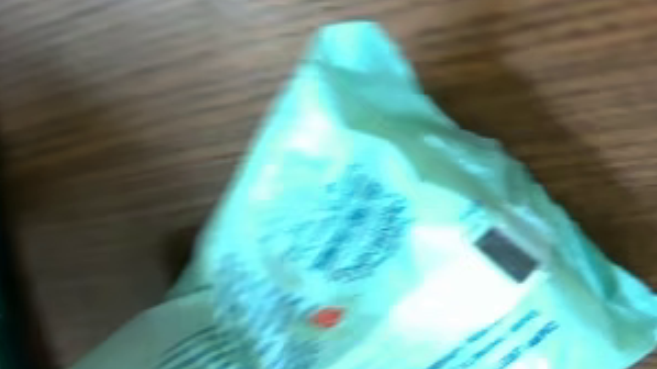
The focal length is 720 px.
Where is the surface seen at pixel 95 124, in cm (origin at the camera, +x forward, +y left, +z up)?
(17.2, 5.4, 1.4)

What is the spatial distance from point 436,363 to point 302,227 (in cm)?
3.4

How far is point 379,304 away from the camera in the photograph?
12.5cm

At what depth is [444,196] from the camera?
0.364ft

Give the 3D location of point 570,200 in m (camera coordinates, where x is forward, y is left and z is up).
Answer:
(0.132, -0.046, -0.003)

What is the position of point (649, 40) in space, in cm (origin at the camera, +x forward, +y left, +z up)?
(11.7, -5.5, 2.5)

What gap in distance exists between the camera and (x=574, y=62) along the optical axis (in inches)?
4.84

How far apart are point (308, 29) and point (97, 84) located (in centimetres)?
5.6

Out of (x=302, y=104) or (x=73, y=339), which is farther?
(x=73, y=339)

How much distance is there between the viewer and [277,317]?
0.442ft

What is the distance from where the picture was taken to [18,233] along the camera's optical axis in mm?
196

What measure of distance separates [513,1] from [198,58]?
0.222 feet

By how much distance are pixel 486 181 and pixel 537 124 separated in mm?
22

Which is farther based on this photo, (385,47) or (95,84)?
(95,84)

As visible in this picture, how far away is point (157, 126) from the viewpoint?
165 mm

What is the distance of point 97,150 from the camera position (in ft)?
0.57

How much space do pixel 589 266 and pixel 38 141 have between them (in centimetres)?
13.4

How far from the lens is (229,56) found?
0.495 feet

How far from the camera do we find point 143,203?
17.5 cm

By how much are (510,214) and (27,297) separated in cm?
14.7

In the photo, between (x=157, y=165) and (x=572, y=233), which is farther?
(x=157, y=165)

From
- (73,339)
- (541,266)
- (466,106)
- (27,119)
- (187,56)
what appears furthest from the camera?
(73,339)

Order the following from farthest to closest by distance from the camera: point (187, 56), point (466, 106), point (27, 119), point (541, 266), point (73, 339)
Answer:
point (73, 339)
point (27, 119)
point (187, 56)
point (466, 106)
point (541, 266)
